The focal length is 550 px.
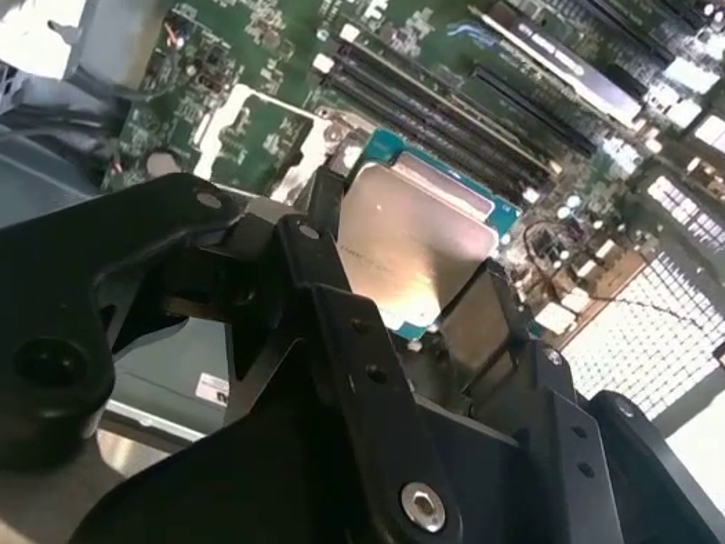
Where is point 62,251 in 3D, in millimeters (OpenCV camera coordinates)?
(-42, -3, 78)

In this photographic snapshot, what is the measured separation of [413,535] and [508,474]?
0.030 m

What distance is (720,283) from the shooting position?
0.823 ft

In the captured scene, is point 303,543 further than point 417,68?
No

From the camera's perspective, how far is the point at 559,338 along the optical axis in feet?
1.203

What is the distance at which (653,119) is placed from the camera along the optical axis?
314 mm

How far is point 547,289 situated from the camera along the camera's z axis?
364 mm

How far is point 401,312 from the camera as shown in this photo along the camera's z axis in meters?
0.153

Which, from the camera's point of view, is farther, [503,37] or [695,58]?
[695,58]

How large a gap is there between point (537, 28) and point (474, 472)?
0.207 m

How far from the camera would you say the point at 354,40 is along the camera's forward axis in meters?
0.287

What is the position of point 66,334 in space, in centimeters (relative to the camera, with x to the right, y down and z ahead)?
(-3.5, 0.7, 6.6)

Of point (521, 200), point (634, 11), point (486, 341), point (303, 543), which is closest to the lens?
point (303, 543)

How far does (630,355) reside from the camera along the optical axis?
307mm

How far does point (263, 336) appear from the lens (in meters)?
0.104

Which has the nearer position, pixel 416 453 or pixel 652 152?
pixel 416 453

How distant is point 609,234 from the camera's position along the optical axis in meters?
0.350

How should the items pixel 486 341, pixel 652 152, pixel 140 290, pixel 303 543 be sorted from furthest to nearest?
1. pixel 652 152
2. pixel 486 341
3. pixel 140 290
4. pixel 303 543

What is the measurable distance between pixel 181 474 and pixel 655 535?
3.08 inches

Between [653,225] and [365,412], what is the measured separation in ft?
1.042

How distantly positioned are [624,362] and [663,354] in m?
0.027

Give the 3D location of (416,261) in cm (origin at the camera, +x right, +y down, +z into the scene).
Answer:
(1.4, -0.3, 14.1)
